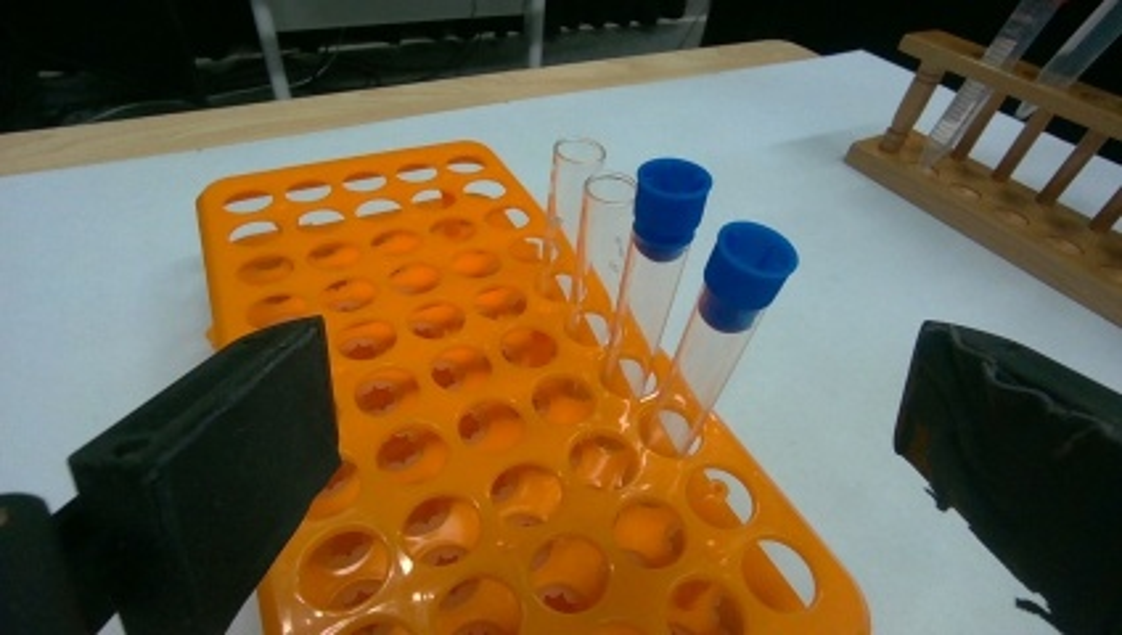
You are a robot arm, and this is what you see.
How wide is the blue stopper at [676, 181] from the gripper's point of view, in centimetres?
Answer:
1.4 cm, roughly.
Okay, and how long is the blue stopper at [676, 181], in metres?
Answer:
Looks like 0.023 m.
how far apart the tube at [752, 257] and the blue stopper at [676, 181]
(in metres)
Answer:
Approximately 0.026 m.
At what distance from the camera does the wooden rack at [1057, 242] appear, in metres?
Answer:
About 0.323 m from the camera.
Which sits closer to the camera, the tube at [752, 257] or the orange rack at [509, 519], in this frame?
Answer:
That's the tube.
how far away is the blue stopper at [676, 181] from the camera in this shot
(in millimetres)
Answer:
Estimated at 128 mm.
